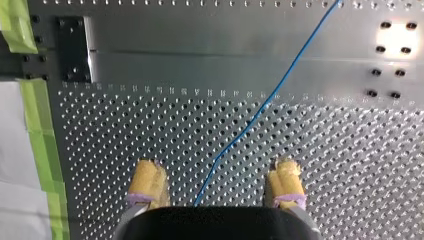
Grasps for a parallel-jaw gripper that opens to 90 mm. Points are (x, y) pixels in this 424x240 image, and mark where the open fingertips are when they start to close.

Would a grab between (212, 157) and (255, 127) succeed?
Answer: Yes

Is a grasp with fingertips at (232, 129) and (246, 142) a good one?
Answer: Yes

